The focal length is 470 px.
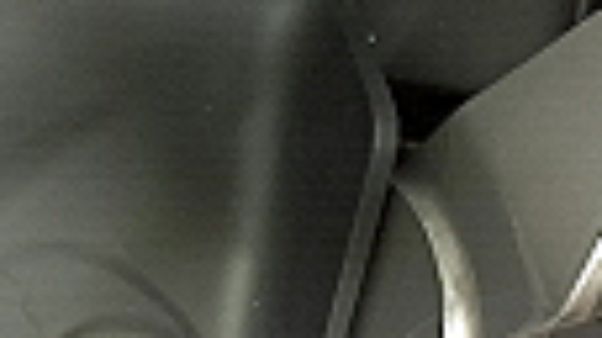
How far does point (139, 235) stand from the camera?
18.6cm

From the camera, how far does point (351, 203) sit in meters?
0.178

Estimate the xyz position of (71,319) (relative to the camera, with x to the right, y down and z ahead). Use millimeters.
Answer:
(-86, 57, 181)

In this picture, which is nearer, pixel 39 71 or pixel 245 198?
pixel 39 71

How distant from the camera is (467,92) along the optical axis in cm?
27.3

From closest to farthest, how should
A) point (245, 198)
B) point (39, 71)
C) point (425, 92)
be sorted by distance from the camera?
point (39, 71)
point (245, 198)
point (425, 92)

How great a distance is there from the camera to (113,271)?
185 millimetres

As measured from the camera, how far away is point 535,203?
142mm

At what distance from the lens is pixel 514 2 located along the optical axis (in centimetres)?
27.4

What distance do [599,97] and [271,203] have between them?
0.124 metres

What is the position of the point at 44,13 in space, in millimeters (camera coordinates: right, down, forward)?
(-81, -49, 158)

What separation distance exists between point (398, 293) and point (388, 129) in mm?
62

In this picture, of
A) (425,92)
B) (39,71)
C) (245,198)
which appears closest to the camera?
(39,71)

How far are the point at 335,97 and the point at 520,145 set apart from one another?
0.068m

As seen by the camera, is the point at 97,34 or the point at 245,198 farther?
the point at 245,198

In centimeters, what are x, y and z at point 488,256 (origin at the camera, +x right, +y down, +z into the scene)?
(6.2, 2.9, 15.2)

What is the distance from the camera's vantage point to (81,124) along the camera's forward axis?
170mm

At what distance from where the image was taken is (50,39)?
0.525 feet

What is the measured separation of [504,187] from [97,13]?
0.146 metres

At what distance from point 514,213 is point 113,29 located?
146mm

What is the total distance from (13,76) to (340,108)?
0.108 meters

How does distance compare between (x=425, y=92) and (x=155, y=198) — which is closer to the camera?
(x=155, y=198)

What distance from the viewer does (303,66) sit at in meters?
0.186
